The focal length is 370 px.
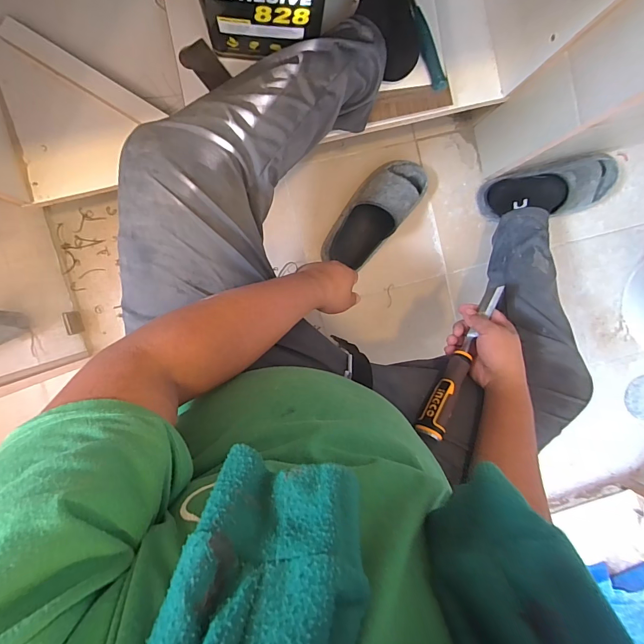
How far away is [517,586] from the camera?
0.209m

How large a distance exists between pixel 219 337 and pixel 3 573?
0.243 meters

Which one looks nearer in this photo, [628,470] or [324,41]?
[324,41]

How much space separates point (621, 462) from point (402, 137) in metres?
0.916

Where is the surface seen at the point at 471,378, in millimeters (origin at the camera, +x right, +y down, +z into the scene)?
(215, 81, 540)

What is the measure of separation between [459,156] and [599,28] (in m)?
0.341

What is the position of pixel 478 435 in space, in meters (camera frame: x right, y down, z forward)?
(0.207, 0.149, 0.495)

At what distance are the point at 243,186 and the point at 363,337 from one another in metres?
0.448

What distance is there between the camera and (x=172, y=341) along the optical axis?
33.1 cm

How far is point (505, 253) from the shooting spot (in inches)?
27.98

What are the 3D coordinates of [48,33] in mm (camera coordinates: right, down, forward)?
(-444, -470, 599)

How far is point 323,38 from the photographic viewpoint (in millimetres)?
520

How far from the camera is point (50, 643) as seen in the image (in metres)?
0.128

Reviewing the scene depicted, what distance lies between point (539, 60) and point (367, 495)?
27.58 inches

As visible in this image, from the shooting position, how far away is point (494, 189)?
787 millimetres

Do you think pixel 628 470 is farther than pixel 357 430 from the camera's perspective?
Yes

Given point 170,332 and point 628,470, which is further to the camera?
point 628,470

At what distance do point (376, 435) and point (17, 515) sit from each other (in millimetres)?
251

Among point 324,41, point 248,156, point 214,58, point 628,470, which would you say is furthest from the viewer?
point 628,470

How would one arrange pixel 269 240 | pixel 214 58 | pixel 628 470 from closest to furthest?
pixel 214 58 → pixel 269 240 → pixel 628 470

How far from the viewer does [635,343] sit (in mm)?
875

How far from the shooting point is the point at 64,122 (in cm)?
60.5

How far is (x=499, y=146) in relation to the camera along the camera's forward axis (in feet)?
2.492
